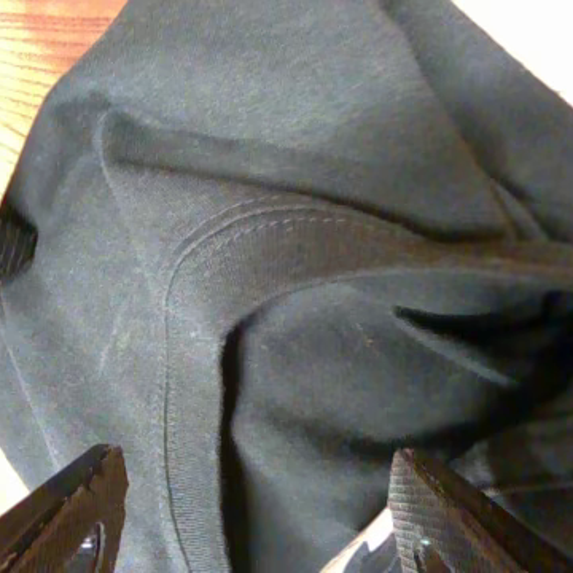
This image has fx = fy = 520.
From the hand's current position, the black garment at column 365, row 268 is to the right.
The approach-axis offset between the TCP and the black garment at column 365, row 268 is 5 centimetres.
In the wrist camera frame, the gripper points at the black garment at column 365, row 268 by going up.
